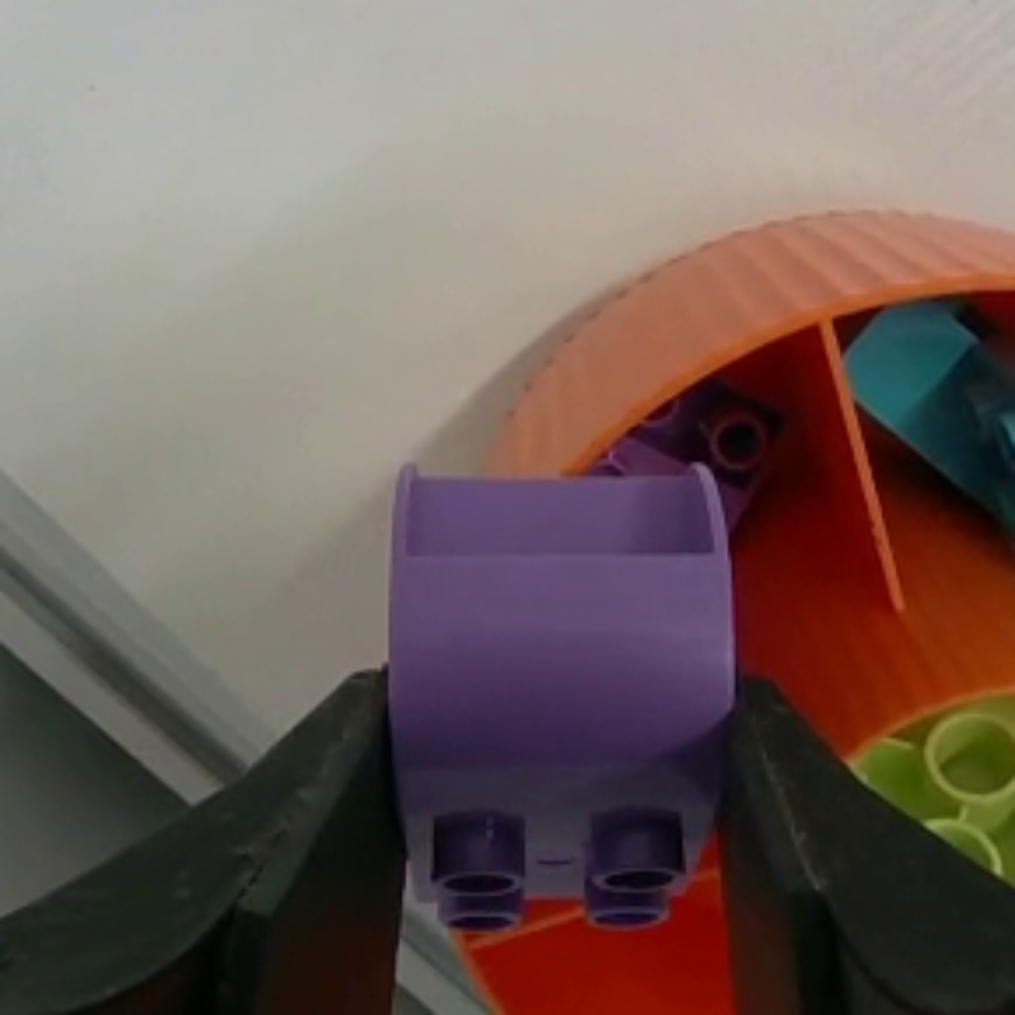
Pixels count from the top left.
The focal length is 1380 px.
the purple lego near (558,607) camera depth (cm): 13.1
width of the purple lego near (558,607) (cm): 3.2
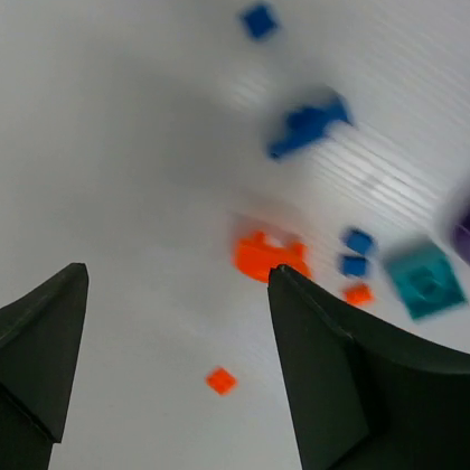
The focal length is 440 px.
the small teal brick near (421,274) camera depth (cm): 24.9
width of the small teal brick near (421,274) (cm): 3.1
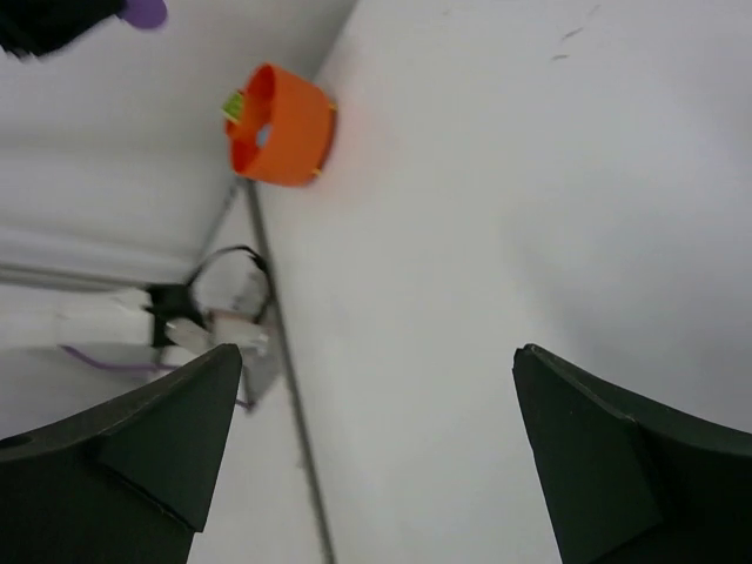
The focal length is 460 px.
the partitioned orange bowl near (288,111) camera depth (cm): 55.8
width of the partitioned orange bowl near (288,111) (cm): 11.5
